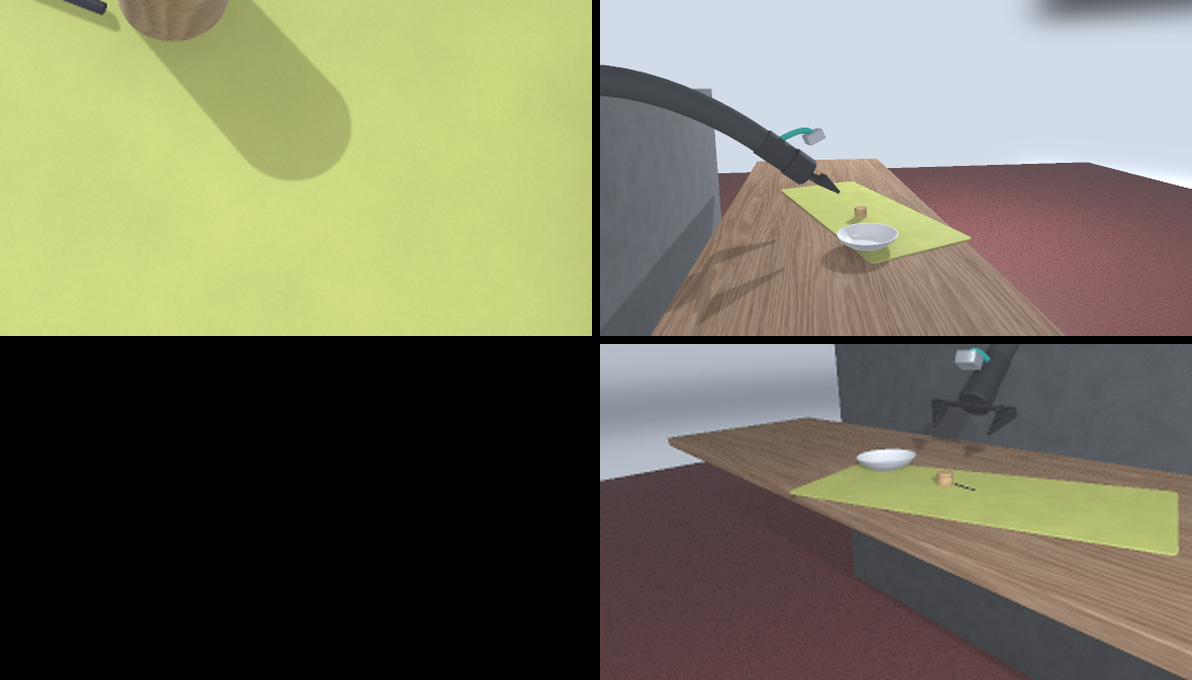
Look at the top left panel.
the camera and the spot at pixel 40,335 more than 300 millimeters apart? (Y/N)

N

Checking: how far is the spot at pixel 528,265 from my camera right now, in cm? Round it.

Its depth is about 21 centimeters.

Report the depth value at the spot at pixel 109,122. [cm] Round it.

Looks like 21 centimeters.

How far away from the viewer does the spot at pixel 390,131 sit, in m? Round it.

Roughly 0.22 meters.

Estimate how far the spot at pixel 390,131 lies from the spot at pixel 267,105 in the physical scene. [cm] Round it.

I get 3 centimeters.

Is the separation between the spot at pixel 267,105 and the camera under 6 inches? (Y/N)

N

